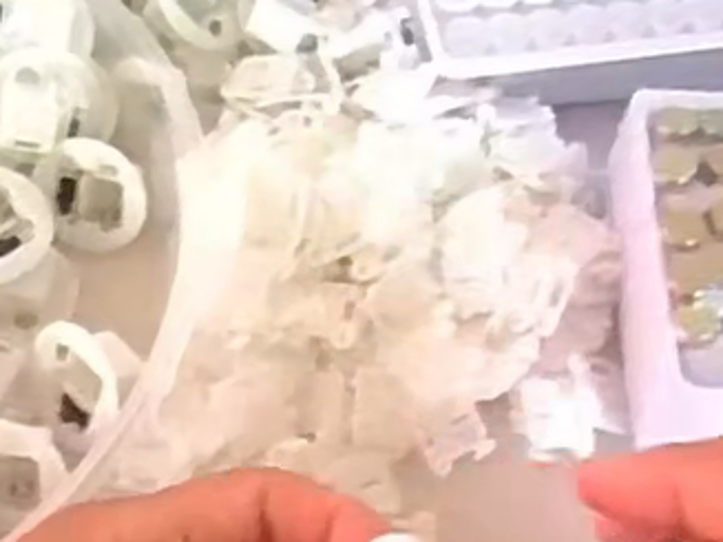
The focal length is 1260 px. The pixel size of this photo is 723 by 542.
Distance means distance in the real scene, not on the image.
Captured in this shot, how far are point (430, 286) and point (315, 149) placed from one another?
4.8 cm

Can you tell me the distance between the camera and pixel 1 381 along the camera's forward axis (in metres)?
0.320

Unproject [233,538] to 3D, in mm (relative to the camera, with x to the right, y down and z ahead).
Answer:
(-27, 56, 262)

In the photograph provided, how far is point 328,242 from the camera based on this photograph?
334 mm

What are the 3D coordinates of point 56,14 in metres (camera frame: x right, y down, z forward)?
(-0.084, -0.070, 0.344)

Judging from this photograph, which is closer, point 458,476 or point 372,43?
point 458,476

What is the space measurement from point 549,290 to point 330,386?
0.063 meters

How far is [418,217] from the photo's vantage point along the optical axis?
342 mm

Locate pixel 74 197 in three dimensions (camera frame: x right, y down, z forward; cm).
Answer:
(-8.1, -2.1, 35.3)

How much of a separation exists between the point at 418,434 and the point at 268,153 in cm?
8.3

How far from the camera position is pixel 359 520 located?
26.4 centimetres

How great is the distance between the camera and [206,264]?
12.61 inches

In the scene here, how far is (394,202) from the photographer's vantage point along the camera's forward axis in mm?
340

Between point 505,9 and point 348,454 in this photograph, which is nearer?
point 348,454

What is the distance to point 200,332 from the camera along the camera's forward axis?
321 millimetres

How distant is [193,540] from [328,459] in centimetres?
6.8

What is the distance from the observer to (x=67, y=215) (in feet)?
1.162

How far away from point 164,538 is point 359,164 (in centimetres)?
12.3

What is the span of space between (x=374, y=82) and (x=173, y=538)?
0.159m

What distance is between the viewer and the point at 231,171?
330mm

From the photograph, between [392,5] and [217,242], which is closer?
[217,242]
